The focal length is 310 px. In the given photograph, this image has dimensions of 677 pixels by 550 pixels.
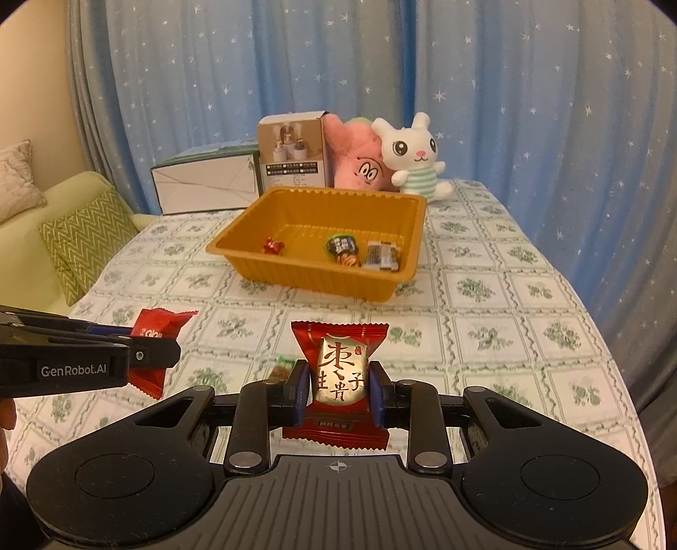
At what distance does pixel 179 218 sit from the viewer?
0.64 metres

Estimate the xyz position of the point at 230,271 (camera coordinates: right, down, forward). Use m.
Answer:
(-0.162, -0.031, 0.457)

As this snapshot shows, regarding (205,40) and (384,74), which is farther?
(205,40)

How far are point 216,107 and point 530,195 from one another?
987 mm

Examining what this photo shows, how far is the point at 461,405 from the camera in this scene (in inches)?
3.31

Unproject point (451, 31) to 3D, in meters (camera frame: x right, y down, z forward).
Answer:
(0.256, -0.589, 0.498)

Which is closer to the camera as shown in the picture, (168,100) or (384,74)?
(384,74)

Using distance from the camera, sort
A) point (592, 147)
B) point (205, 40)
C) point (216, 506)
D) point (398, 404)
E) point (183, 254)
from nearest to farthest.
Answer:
point (216, 506)
point (398, 404)
point (183, 254)
point (592, 147)
point (205, 40)

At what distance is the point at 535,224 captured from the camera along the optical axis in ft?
2.51

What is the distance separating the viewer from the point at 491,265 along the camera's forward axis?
424mm

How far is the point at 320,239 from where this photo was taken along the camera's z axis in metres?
0.50

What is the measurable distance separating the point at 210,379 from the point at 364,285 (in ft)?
0.66

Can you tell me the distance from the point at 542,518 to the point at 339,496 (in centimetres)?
3.7

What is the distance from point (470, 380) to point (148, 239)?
63.1 cm

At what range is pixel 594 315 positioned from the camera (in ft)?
2.84

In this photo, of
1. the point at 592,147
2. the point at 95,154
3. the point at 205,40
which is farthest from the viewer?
the point at 95,154

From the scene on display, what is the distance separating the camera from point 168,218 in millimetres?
647

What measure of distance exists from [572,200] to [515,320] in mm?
595

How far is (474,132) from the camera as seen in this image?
2.138 ft

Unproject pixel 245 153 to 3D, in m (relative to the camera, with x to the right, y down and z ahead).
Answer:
(-0.184, -0.277, 0.569)

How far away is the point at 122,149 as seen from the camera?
42.96 inches

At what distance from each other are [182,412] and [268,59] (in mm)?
1010

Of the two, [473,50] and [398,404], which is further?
[473,50]
